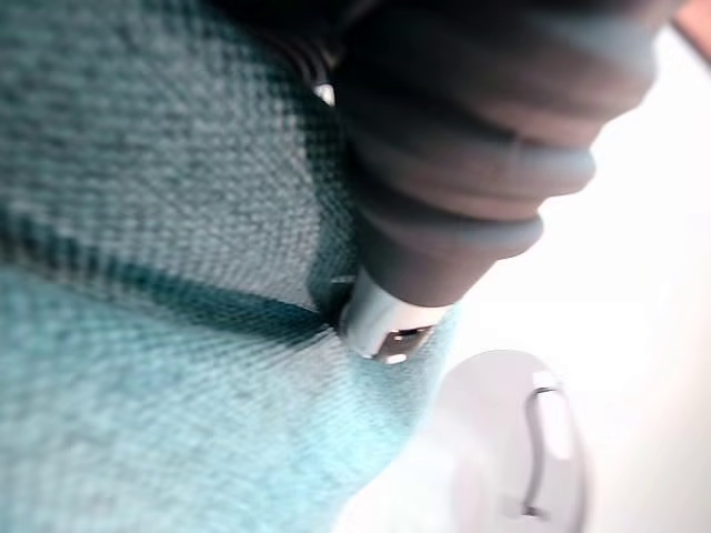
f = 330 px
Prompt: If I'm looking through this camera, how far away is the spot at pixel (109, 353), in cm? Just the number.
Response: 6.5

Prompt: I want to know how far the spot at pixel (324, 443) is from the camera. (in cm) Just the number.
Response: 12.3

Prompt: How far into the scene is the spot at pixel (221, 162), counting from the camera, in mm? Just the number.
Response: 64

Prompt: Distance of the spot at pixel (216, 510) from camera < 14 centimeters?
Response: Yes.

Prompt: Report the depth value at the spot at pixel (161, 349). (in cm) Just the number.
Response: 7.1

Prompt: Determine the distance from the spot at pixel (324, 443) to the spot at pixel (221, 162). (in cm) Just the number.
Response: 10.2

